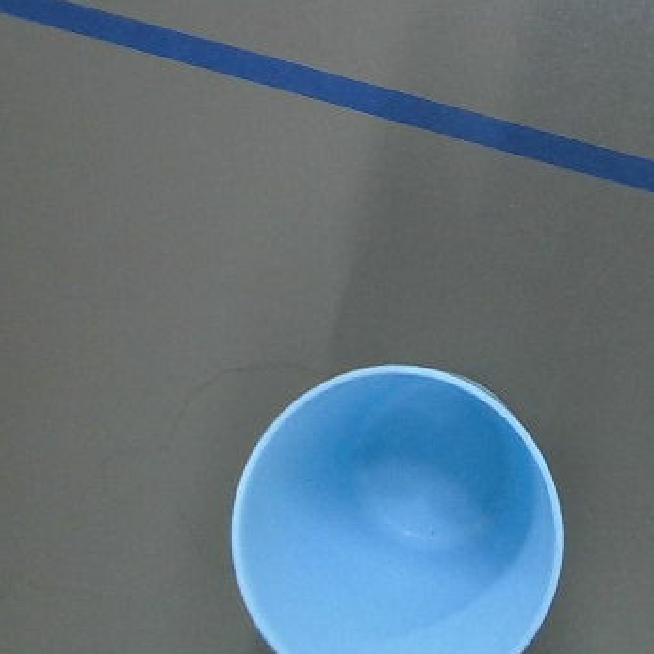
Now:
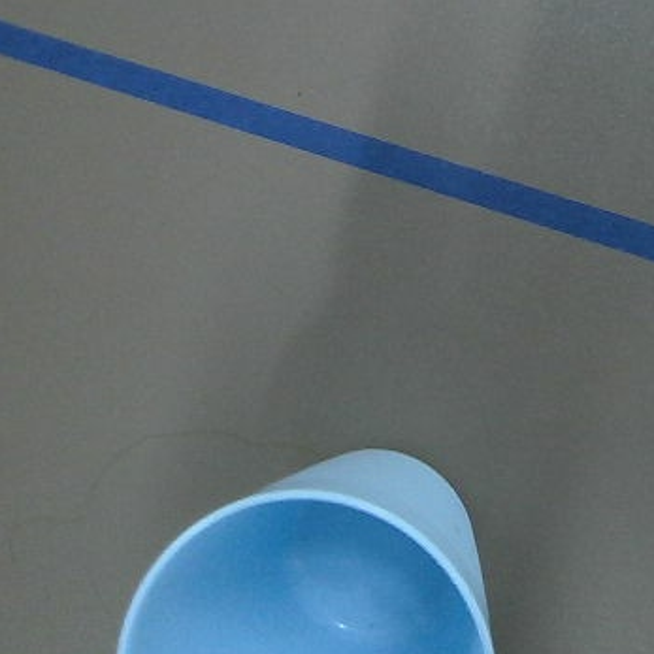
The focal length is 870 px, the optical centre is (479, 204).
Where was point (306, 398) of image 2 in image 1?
[367, 330]
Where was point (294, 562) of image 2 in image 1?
[362, 476]
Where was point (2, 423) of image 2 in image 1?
[95, 362]
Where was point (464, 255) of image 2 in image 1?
[506, 198]
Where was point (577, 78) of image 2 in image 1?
[601, 39]
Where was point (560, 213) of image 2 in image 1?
[590, 159]
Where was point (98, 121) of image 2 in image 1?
[176, 91]
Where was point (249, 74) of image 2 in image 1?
[309, 45]
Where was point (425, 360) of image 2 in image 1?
[473, 293]
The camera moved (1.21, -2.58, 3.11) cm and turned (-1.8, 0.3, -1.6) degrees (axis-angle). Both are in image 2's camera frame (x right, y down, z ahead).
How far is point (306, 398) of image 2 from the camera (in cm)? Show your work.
Same point in image 1: (367, 330)
Lens distortion: small
Without the rotation = (367, 330) rotated by (1.8, -0.3, 1.6) degrees = (360, 299)
Shift in y = 299 − 398 = -99 px
Pixels from centre = 299 − 204 = 95 px
Depth = (focal length × move down − pixels from centre × move ahead) ÷ shift = (870 × (-2.58) − 95 × 3.11) ÷ (-99) = (-2244.6 − 295.45) ÷ (-99) = -2540.05 ÷ (-99) = 25.7 cm
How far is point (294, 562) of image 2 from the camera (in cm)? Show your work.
Same point in image 1: (362, 476)
Lens distortion: small
Without the rotation = (362, 476) rotated by (1.8, -0.3, 1.6) degrees = (351, 443)
Shift in y = 443 − 562 = -119 px
Pixels from centre = 443 − 204 = 239 px
Depth = (focal length × move down − pixels from centre × move ahead) ÷ shift = (870 × (-2.58) − 239 × 3.11) ÷ (-119) = (-2244.6 − 743.29) ÷ (-119) = -2987.89 ÷ (-119) = 25.1 cm
